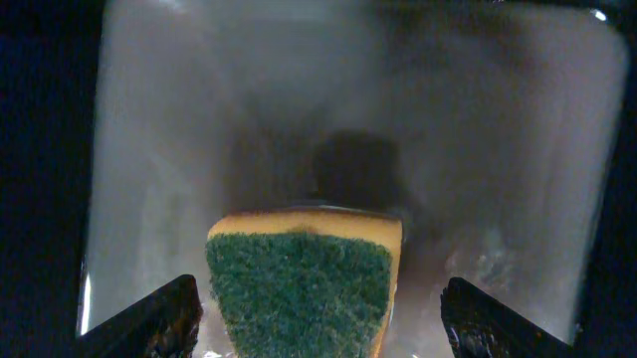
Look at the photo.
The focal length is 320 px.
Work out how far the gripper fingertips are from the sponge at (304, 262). 0.6 inches.
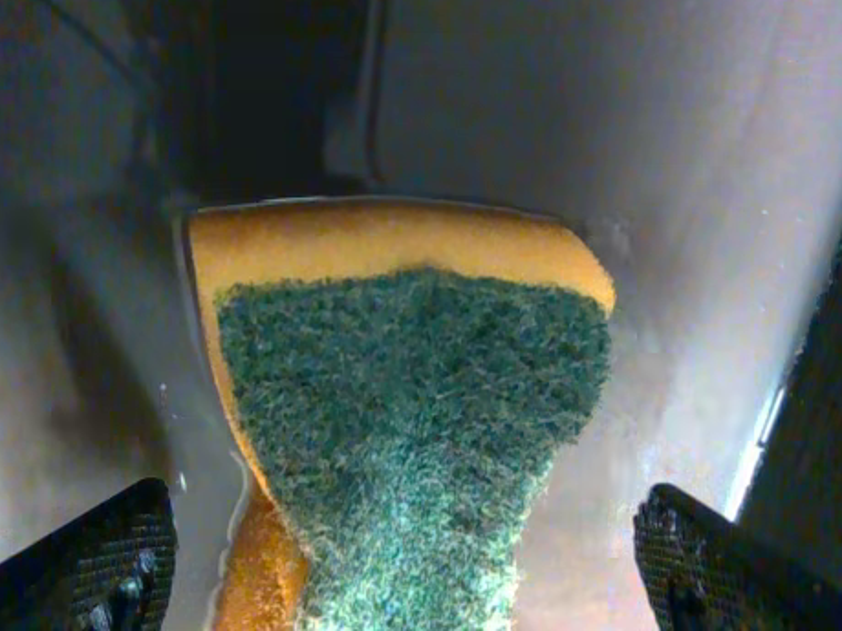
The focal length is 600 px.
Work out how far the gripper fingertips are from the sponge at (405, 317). 1.5 inches.
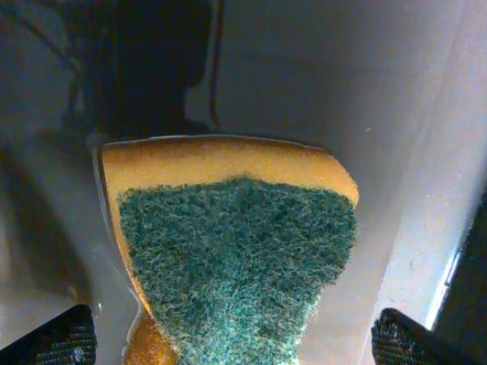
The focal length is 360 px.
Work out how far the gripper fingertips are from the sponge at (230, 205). 1.5 inches.
